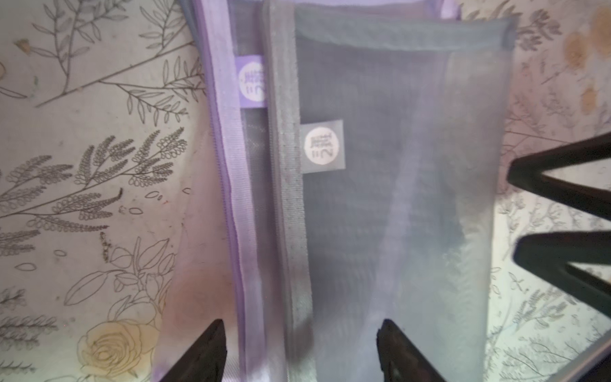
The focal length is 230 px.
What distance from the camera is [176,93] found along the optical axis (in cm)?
11.0

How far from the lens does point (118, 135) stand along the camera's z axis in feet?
0.344

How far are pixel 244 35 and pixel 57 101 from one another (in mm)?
84

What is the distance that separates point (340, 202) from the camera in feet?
0.392

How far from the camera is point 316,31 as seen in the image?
111 millimetres

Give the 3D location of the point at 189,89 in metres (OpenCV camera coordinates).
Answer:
(-0.056, -0.045, 0.111)

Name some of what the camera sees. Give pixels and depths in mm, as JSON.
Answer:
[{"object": "purple pouch", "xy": [223, 145], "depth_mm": 101}]

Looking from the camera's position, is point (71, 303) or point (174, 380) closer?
point (174, 380)

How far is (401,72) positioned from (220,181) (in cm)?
11.1

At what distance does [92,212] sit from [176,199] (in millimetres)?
35

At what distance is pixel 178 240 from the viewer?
112 mm

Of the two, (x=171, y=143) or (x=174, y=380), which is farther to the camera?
(x=171, y=143)

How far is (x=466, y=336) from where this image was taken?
163 millimetres

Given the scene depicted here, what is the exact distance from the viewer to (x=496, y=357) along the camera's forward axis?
0.173 metres

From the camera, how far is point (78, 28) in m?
0.100

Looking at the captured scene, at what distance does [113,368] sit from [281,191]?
113 millimetres

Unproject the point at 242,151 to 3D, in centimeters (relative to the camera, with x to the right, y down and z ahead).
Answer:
(-2.8, -1.6, 10.2)
